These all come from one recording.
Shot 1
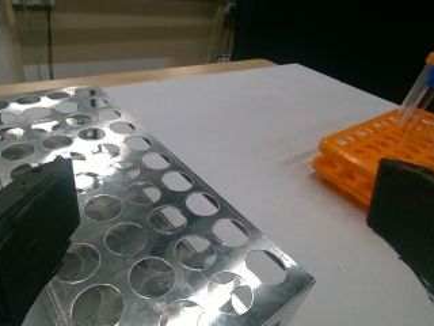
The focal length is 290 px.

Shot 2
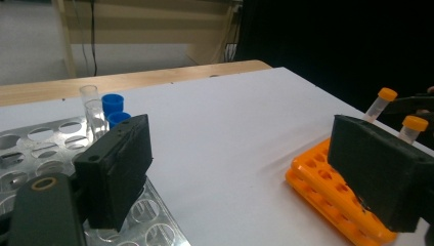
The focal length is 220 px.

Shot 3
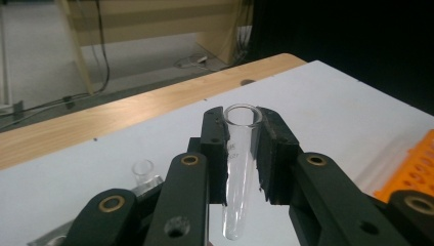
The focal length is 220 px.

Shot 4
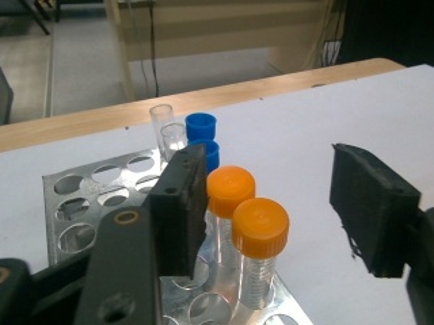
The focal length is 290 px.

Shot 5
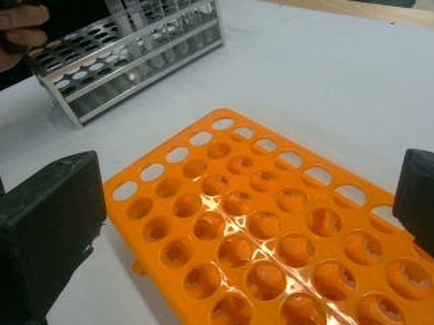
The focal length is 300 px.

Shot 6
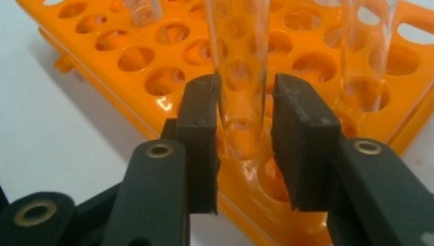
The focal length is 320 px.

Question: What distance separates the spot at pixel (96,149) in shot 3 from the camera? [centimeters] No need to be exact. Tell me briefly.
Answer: About 31 cm from the camera.

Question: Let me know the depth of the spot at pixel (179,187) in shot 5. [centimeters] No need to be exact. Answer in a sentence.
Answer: I'd estimate 20 cm.

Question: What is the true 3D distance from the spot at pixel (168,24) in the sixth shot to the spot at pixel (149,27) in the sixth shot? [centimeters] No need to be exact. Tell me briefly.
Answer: Looks like 1 cm.

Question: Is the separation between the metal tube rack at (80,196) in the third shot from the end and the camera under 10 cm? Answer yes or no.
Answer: no

